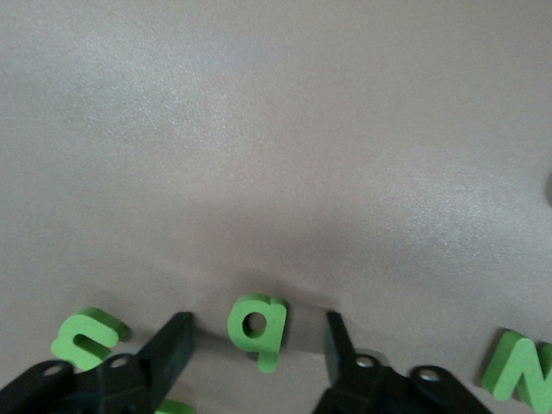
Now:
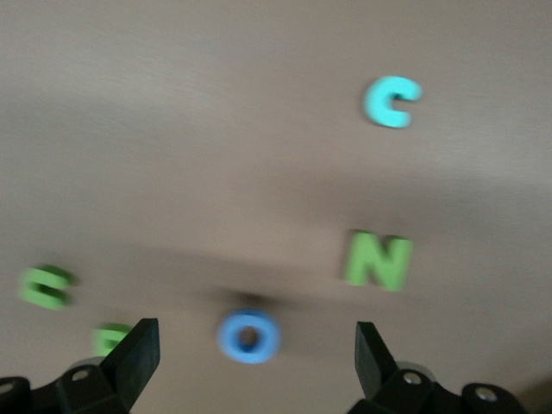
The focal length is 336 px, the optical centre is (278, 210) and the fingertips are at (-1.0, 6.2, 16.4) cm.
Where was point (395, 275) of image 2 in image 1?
[550, 396]
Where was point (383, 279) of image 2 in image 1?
[530, 396]
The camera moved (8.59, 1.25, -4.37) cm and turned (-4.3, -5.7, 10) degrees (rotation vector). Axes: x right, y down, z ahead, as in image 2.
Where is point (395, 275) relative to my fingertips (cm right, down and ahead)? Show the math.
In image 1: (550, 396)
Lens distortion: small
With the camera's turn undone = (550, 396) rotated by (4.3, 5.7, -10) degrees = (628, 325)
Shift in x = 628 - 395 = 233 px
Pixels from centre = 628 - 278 = 350 px
Depth = (focal length * move right - pixels from centre * move ahead) / shift = (336 * 8.59 - 350 * (-4.37)) / 233 = (2886.24 - (-1529.5)) / 233 = 4415.74 / 233 = 19.0 cm
Right of the camera = (x - centre x) * depth / focal length = (395 - 278) * 19.0 / 336 = 6.6 cm
Down from the camera = (y - centre y) * depth / focal length = (275 - 210) * 19.0 / 336 = 3.7 cm
Offset = (right, down, depth) - fingertips = (6.6, 3.7, 19.0) - (-1.0, 6.2, 16.4) = (7.6, -2.5, 2.6) cm
Would closing now pinch that exact spot? no
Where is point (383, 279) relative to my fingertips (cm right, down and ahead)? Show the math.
In image 1: (530, 396)
Lens distortion: small
With the camera's turn undone = (530, 396) rotated by (4.3, 5.7, -10) degrees = (605, 328)
Shift in x = 605 - 383 = 222 px
Pixels from centre = 605 - 278 = 327 px
Depth = (focal length * move right - pixels from centre * move ahead) / shift = (336 * 8.59 - 327 * (-4.37)) / 222 = (2886.24 - (-1428.99)) / 222 = 4315.23 / 222 = 19.4 cm
Right of the camera = (x - centre x) * depth / focal length = (383 - 278) * 19.4 / 336 = 6.1 cm
Down from the camera = (y - centre y) * depth / focal length = (279 - 210) * 19.4 / 336 = 4.0 cm
Offset = (right, down, depth) - fingertips = (6.1, 4.0, 19.4) - (-1.0, 6.2, 16.4) = (7.1, -2.2, 3.0) cm
Would closing now pinch that exact spot? no
